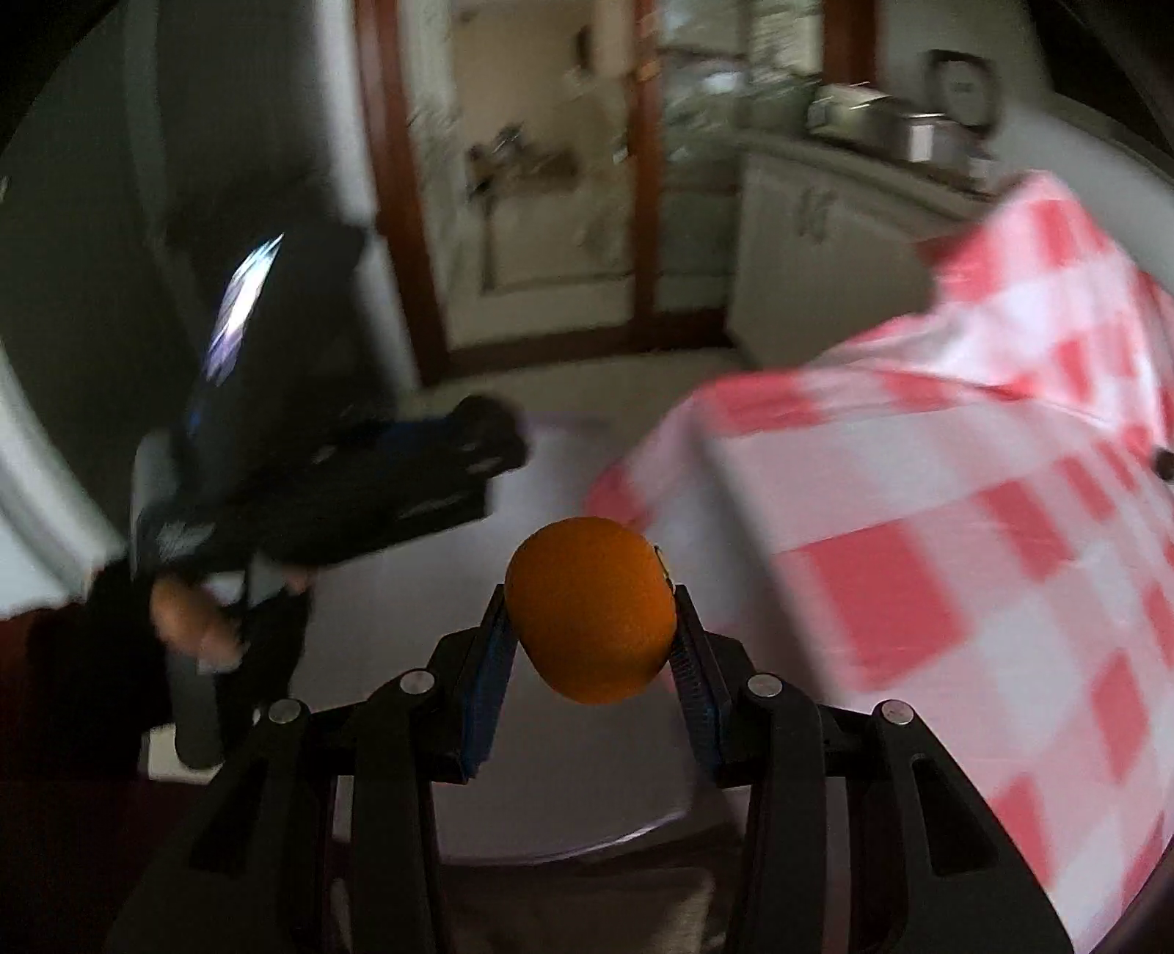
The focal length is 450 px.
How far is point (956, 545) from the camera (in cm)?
13.9
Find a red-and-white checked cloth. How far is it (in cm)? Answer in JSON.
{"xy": [947, 498], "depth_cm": 15.6}
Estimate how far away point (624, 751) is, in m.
0.20
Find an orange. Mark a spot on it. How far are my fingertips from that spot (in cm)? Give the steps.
Where the fingertips would meet: pixel (592, 611), depth ≈ 12.9 cm
Orange: pixel (588, 597), depth ≈ 10.0 cm
Forward = object depth − fingertip depth = 10.0 − 12.9 = -2.9 cm
Right of the fingertips ≈ -0.1 cm
Down from the fingertips ≈ -1.2 cm
Distance = √(forward² + right² + down²) = √((-2.9)² + (-0.1)² + (-1.2)²) = 3.1 cm
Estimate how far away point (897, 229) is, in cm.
59.9
